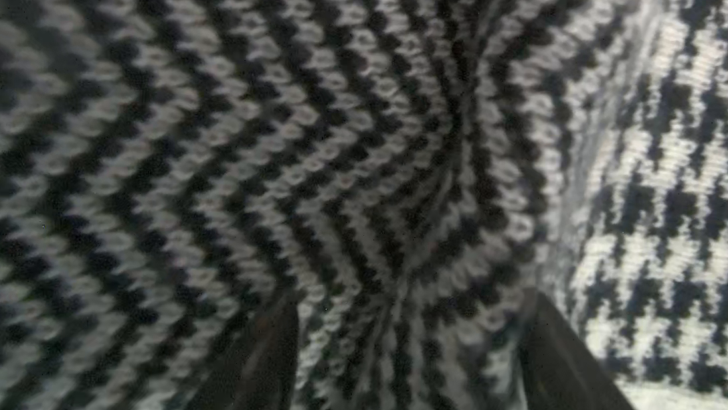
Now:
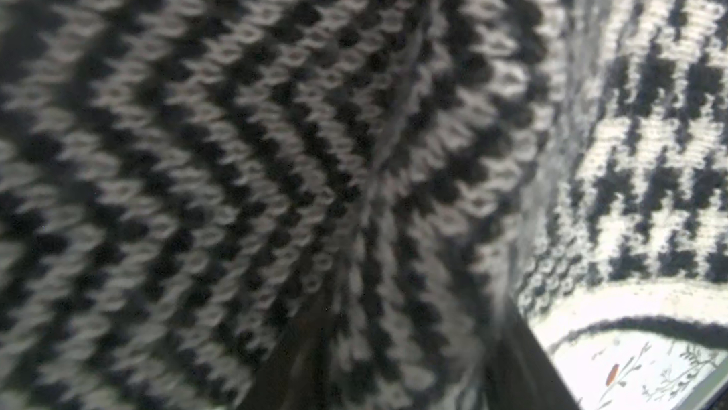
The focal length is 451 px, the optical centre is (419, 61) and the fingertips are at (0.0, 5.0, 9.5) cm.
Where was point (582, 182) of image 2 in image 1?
[574, 291]
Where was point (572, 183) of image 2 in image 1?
[566, 292]
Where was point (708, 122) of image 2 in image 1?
[686, 240]
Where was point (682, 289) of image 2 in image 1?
[667, 396]
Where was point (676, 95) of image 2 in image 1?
[656, 216]
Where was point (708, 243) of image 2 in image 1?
[690, 352]
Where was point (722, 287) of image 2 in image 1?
[705, 396]
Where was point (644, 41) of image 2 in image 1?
[627, 172]
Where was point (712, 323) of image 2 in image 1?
out of view
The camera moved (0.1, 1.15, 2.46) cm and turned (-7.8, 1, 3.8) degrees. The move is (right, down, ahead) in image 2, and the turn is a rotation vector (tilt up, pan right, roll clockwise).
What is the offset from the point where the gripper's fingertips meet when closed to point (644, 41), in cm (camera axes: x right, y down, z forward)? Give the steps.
Match in image 1: (627, 172)
Lens distortion: small, but non-square pixels can throw off triangulation
Depth ≈ 10.0 cm
Right of the camera = (x − centre x) × depth ÷ focal length = (644 − 419) × 10.0 ÷ 451 = 5.0 cm
Down from the camera = (y − centre y) × depth ÷ focal length = (41 − 61) × 10.0 ÷ 451 = -0.4 cm
From the fingertips = (right, down, depth) − fingertips = (5.0, -0.4, 10.0) − (0.0, 5.0, 9.5) = (5.0, -5.4, 0.5) cm
Would the fingertips close on that exact spot? no
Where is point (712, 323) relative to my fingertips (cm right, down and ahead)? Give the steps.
Match in image 1: out of view, so can't triangulate
Depth ≈ 13.4 cm
Right of the camera ≈ 8.8 cm
Down from the camera ≈ 7.3 cm
From the fingertips = (right, down, depth) − fingertips = (8.8, 7.3, 13.4) − (0.0, 5.0, 9.5) = (8.8, 2.3, 3.9) cm
Would the fingertips close on that exact spot? no
